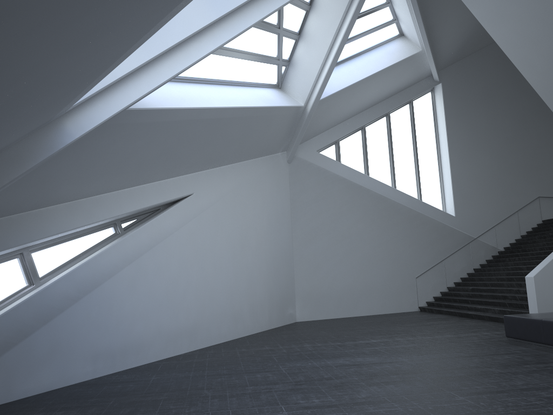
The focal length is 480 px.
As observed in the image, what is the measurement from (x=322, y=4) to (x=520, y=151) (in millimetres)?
13737

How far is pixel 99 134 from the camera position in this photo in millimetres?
7909

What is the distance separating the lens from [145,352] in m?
9.31

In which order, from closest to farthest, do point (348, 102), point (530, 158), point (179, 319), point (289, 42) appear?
point (179, 319) < point (289, 42) < point (348, 102) < point (530, 158)

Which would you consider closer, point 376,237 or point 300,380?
point 300,380

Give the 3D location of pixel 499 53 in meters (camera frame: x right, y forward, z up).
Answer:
(10.53, 22.63, 7.29)

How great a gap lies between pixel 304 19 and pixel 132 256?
8.63 metres

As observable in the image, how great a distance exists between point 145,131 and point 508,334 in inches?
320

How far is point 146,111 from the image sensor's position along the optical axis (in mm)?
8540

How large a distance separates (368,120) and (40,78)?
55.2ft

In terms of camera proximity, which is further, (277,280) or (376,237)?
(376,237)

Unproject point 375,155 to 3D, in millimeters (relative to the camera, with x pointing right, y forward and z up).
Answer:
(4031, 19585, 2131)

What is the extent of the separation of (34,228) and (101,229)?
1930 mm

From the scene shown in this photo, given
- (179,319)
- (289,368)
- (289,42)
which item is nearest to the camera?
(289,368)

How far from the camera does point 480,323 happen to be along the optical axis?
1341 centimetres

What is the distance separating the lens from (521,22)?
11.7m

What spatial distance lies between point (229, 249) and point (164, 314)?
10.3 ft

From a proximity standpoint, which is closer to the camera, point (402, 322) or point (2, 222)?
point (2, 222)

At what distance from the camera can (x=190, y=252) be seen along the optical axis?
36.3ft

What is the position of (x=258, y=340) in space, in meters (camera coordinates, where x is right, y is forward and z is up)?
(-0.45, 11.96, -3.32)

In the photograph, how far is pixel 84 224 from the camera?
28.1 feet

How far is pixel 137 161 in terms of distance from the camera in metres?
9.41

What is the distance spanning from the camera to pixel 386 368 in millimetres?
7727
